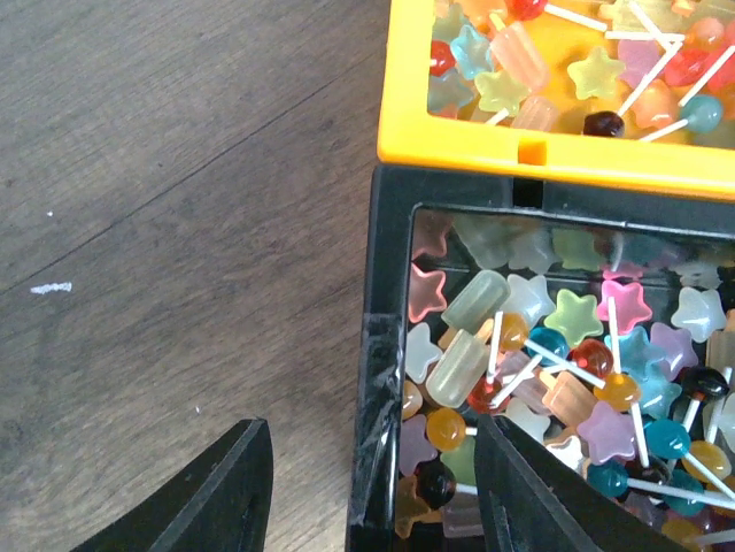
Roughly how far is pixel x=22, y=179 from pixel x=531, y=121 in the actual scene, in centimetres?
20.1 cm
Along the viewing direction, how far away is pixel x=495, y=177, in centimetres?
10.2 cm
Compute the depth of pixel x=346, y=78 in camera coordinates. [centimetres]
18.5 cm
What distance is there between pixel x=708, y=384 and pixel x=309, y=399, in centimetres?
14.9 cm
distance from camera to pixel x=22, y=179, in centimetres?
17.4 cm
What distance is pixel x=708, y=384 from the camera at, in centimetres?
16.5 cm
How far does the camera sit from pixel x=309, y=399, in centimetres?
17.1 cm
